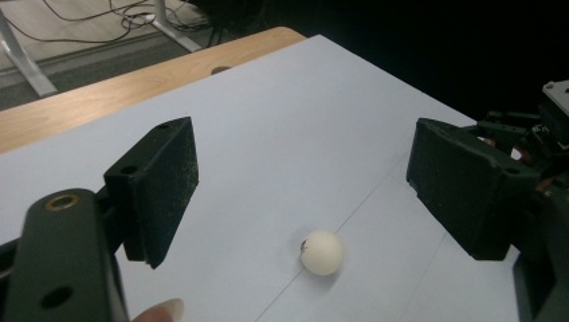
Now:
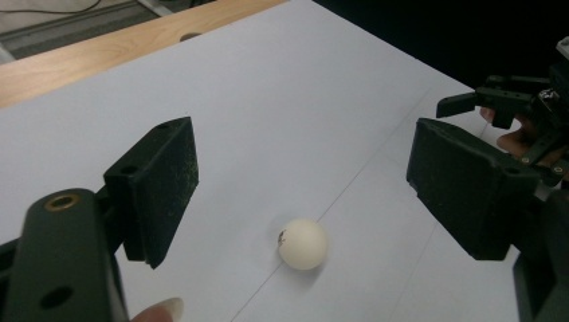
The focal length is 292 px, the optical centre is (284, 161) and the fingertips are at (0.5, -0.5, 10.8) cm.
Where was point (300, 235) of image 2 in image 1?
[319, 244]
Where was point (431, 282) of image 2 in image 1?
[437, 291]
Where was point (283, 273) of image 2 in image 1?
[304, 277]
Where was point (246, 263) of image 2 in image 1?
[271, 268]
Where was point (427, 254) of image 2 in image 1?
[434, 266]
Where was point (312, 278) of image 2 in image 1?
[329, 283]
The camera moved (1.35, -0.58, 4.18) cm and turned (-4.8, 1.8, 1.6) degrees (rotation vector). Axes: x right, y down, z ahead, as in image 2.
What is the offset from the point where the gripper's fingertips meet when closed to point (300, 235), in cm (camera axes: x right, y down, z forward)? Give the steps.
Match in image 1: (319, 244)
Lens distortion: small
With the camera's turn undone = (319, 244) rotated by (4.8, -1.8, -1.6) degrees = (311, 217)
Shift in y = 217 − 235 = -18 px
Pixels from centre = 217 − 161 = 56 px
Depth = (focal length × move down − pixels from centre × move ahead) ÷ shift = (292 × (-0.58) − 56 × 4.18) ÷ (-18) = (-169.36 − 234.08) ÷ (-18) = -403.44 ÷ (-18) = 22.4 cm
Right of the camera = (x − centre x) × depth ÷ focal length = (300 − 284) × 22.4 ÷ 292 = 1.2 cm
Down from the camera = (y − centre y) × depth ÷ focal length = (235 − 161) × 22.4 ÷ 292 = 5.7 cm
Offset = (right, down, depth) − fingertips = (1.2, 5.7, 22.4) − (0.5, -0.5, 10.8) = (0.7, 6.2, 11.6) cm
Between the fingers? no
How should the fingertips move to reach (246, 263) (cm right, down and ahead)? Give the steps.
Match in image 1: (271, 268)
Lens distortion: small
With the camera's turn undone = (271, 268) rotated by (4.8, -1.8, -1.6) degrees = (265, 242)
Shift in y = 242 − 263 = -21 px
Pixels from centre = 242 − 161 = 81 px
Depth = (focal length × move down − pixels from centre × move ahead) ÷ shift = (292 × (-0.58) − 81 × 4.18) ÷ (-21) = (-169.36 − 338.58) ÷ (-21) = -507.94 ÷ (-21) = 24.2 cm
Right of the camera = (x − centre x) × depth ÷ focal length = (246 − 284) × 24.2 ÷ 292 = -3.1 cm
Down from the camera = (y − centre y) × depth ÷ focal length = (263 − 161) × 24.2 ÷ 292 = 8.5 cm
Offset = (right, down, depth) − fingertips = (-3.1, 8.5, 24.2) − (0.5, -0.5, 10.8) = (-3.6, 9.0, 13.4) cm
Between the fingers? no
